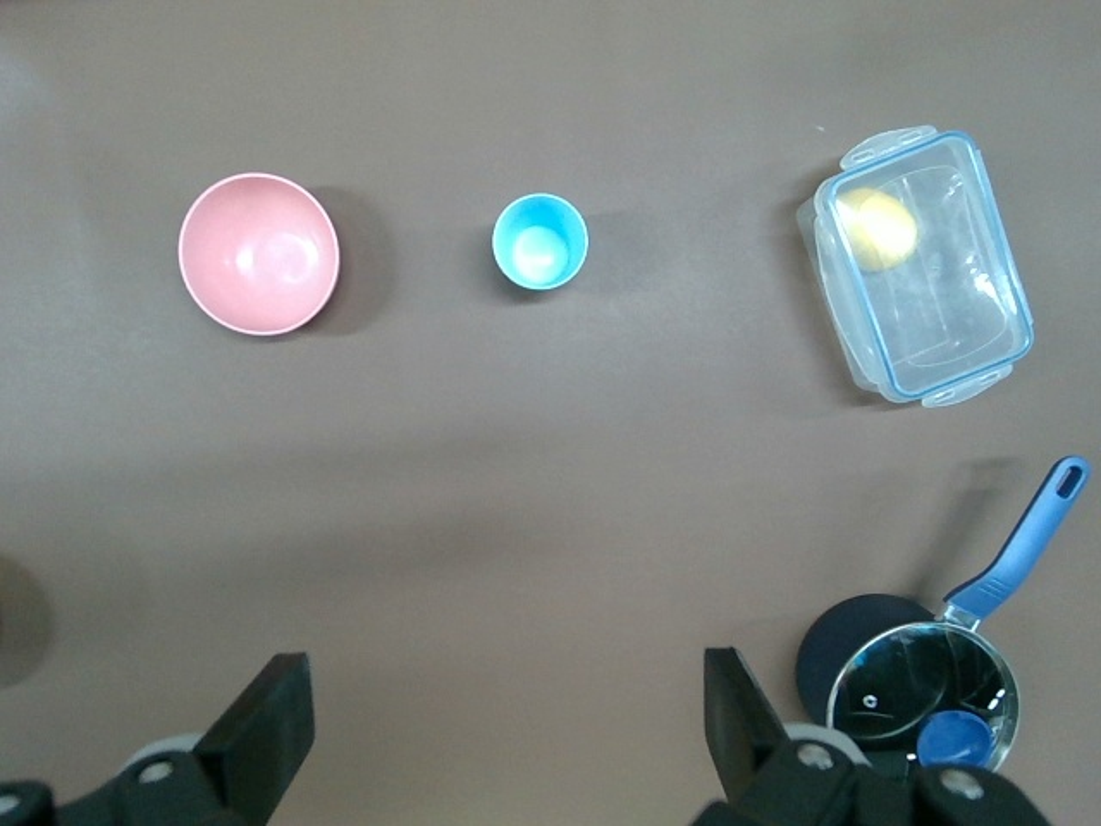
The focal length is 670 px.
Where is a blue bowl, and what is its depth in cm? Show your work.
Pixel: (541, 236)
Edge pixels: (540, 193), (540, 289)
Size in pixels = 289 - 193 = 96 px
Actual size ≈ 8.8 cm
Depth = focal length × actual size / size in pixels = 670 × 8.8 / 96 = 61.4 cm
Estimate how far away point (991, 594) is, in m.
0.574
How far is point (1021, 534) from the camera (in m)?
0.556
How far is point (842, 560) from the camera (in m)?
0.650
